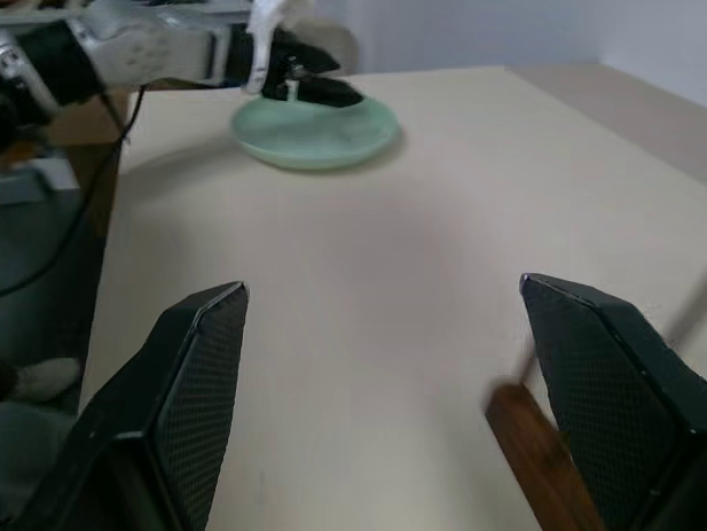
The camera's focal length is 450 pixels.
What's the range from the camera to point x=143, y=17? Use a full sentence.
The z-distance from the camera to point x=143, y=17 is 14.4 inches.
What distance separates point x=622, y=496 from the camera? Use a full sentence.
In camera coordinates, point x=622, y=496 has a depth of 2.7 inches.
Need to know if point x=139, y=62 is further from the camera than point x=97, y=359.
Yes
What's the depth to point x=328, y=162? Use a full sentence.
The z-distance from the camera to point x=328, y=162 is 18.5 inches.
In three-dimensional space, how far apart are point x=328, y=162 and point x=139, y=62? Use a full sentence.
distance from point x=328, y=162 to point x=139, y=62 is roughly 7.6 inches
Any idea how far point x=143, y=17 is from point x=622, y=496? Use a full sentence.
Going straight from point x=143, y=17 to point x=622, y=496 covers 17.2 inches.
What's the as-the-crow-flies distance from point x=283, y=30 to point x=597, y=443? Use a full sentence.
The 3D distance between point x=283, y=30 and point x=597, y=443 comes to 17.8 inches.
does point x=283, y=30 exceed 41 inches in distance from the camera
No
